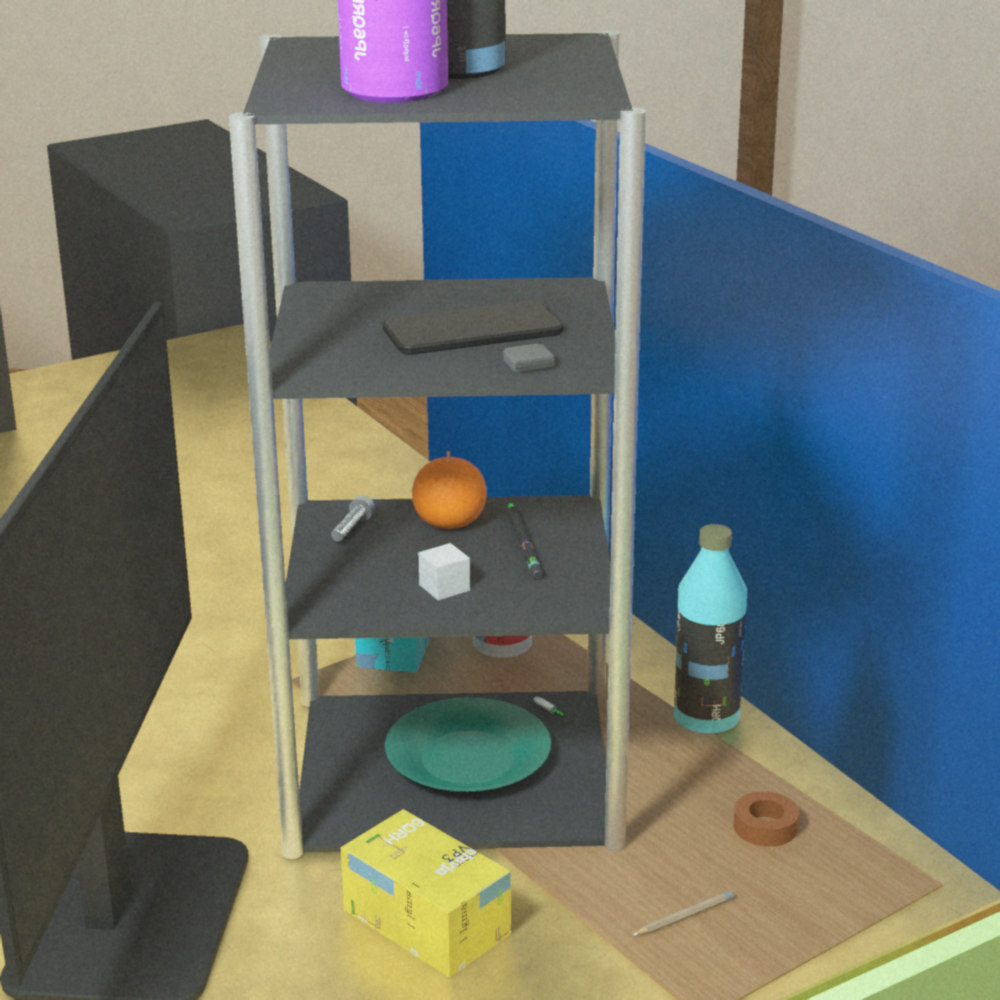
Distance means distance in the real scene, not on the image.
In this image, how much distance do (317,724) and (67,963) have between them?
39.6 centimetres

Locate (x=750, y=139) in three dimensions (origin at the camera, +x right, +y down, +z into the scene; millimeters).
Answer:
(511, -735, 3899)

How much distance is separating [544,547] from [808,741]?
2.619ft

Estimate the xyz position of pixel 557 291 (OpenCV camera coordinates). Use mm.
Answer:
(52, -187, 1714)

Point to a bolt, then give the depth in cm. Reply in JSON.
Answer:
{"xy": [355, 515], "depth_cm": 177.7}

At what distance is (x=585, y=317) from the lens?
5.436 feet

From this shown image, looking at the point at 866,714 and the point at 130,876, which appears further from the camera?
the point at 866,714

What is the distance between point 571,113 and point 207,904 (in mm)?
739

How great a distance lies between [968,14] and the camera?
397.7cm

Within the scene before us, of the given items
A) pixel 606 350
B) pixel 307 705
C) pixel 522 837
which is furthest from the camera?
pixel 307 705

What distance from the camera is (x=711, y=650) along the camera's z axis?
1.845m

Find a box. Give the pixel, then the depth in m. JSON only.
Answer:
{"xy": [426, 892], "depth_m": 1.566}

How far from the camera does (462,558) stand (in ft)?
5.468

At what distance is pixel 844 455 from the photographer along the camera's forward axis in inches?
87.30

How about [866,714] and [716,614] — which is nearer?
[716,614]

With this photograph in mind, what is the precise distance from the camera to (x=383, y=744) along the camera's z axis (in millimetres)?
1863

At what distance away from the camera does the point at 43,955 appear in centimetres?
158.8

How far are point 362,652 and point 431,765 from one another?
0.684 ft

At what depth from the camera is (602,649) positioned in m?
1.915
